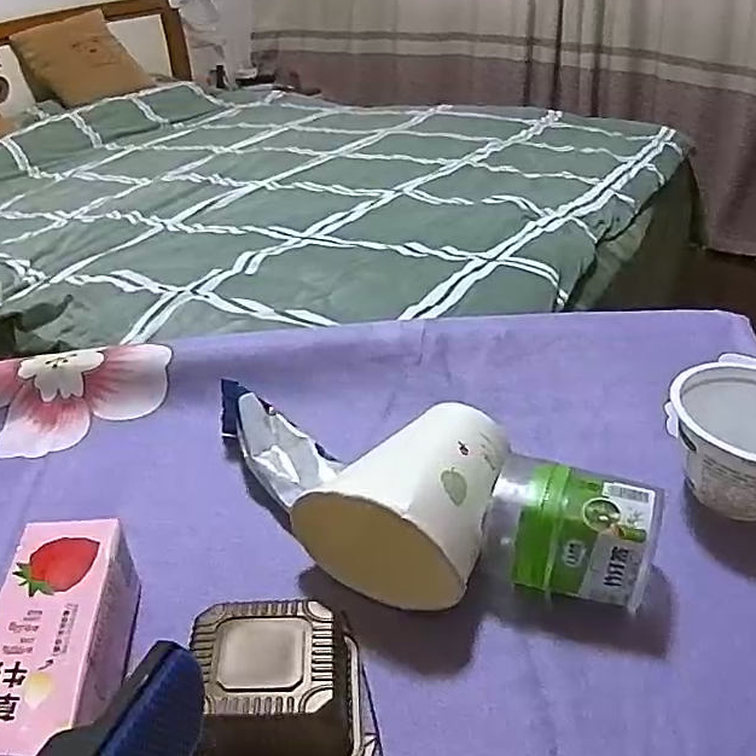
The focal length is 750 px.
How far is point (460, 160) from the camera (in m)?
1.650
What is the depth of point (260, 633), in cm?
26.8
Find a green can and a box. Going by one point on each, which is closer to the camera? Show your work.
Green can: at (570, 531), depth ≈ 30.3 cm
Box: at (53, 651), depth ≈ 23.8 cm
Comparison: 23.8 < 30.3
Closer to the camera: box
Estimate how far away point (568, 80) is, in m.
2.771
